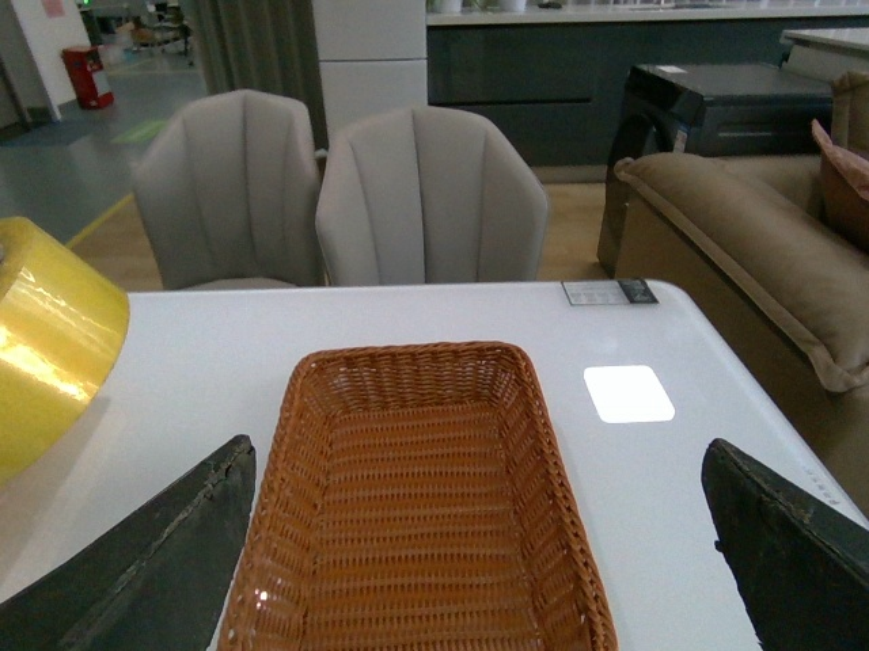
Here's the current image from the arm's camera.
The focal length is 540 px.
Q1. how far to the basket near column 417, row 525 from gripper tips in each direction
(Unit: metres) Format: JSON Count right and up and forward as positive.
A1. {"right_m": -0.023, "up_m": -0.305, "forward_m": 0.240}

